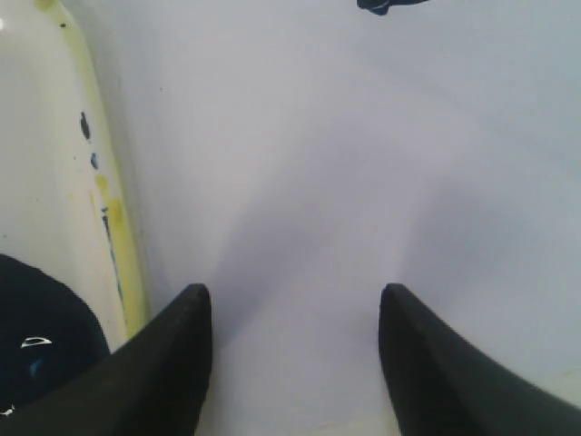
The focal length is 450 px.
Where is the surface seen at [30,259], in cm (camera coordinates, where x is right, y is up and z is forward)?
(-7.5, -1.8, 13.1)

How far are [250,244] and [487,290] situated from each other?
0.071 meters

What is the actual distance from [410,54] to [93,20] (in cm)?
10.4

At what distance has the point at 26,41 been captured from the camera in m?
0.137

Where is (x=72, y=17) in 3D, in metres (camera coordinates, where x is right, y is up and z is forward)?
(-0.065, 0.054, 0.135)

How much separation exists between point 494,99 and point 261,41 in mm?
77

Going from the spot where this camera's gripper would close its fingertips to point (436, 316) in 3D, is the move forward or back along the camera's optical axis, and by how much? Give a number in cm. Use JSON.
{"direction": "back", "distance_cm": 2.2}

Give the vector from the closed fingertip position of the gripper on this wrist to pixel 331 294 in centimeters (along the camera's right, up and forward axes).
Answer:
(1.1, 0.3, 1.3)

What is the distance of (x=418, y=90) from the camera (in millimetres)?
143

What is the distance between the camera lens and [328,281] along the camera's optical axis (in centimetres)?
13.3

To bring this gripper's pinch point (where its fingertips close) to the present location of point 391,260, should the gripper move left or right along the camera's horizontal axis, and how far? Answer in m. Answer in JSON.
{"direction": "right", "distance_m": 0.029}

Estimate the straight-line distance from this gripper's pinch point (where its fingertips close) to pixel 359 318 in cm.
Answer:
2.2

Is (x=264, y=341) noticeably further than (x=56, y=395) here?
Yes

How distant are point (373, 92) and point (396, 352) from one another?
0.263ft

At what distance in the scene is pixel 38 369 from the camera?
0.124 m

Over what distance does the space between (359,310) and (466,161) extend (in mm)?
56

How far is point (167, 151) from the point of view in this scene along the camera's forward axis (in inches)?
5.52

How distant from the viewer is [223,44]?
5.78 inches

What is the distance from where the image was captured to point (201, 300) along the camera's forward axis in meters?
0.106

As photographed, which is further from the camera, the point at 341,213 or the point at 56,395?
the point at 341,213

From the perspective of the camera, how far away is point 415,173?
0.454ft

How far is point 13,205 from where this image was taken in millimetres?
134

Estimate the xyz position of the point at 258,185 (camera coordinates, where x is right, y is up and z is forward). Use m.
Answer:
(-0.010, 0.004, 0.138)

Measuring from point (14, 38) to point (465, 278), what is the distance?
15.4 centimetres
